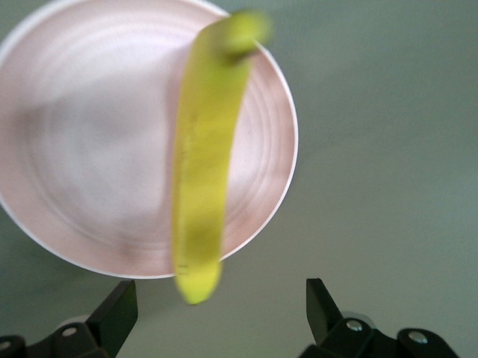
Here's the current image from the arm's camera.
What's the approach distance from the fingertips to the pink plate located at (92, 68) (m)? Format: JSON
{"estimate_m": 0.034}
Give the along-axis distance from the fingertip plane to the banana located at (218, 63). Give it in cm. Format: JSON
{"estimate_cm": 3.8}
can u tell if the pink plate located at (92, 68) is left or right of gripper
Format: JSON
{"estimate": "left"}
